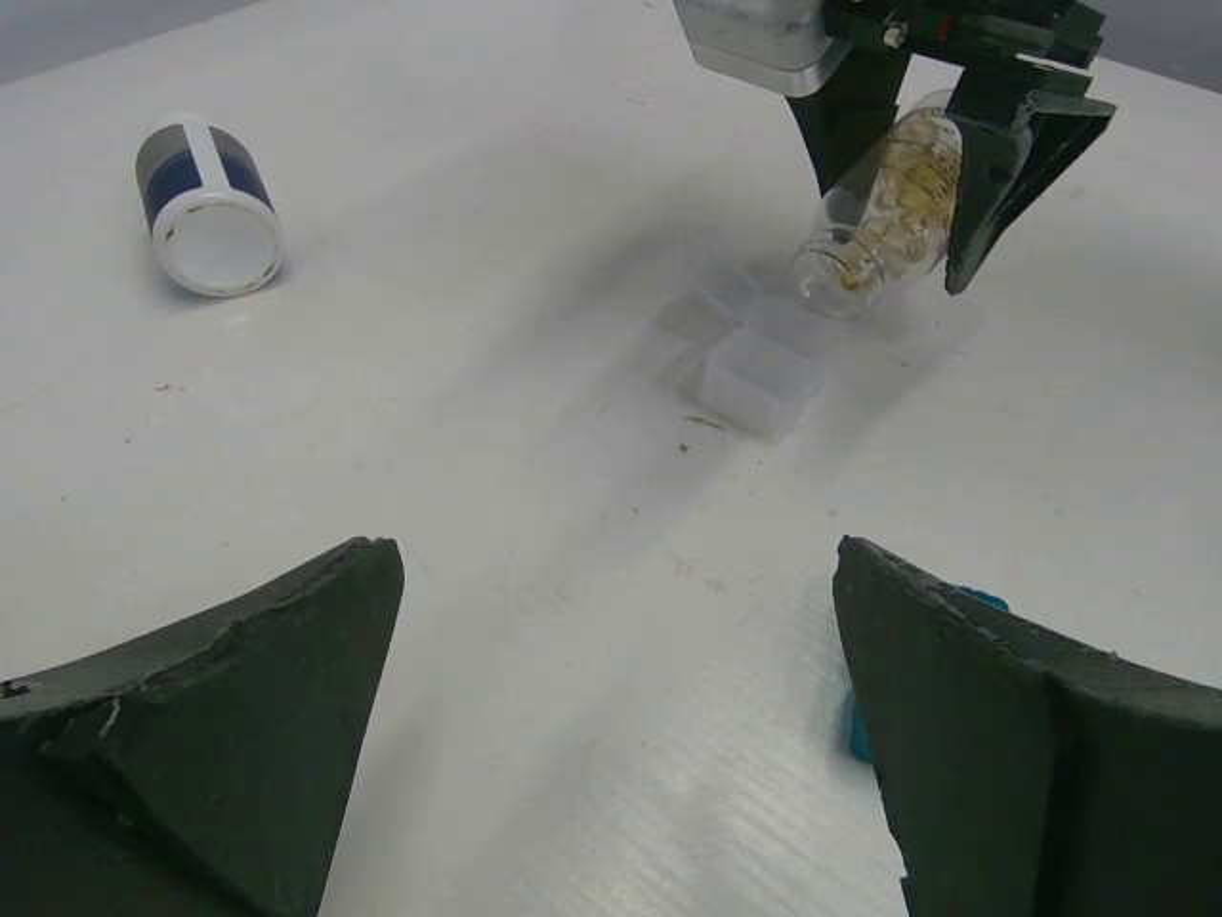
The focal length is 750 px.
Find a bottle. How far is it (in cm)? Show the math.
Pixel: (875, 247)
Edge pixels: (850, 171), (939, 260)
Span in pixels = √((939 − 850)² + (260 − 171)²) = 126 px
Actual span ≈ 5.0 cm
Depth = focal length × actual span ÷ span in pixels = 750 × 5.0 ÷ 126 = 29.8 cm
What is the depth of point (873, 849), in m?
0.204
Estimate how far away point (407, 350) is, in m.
0.317
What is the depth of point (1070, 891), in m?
0.073
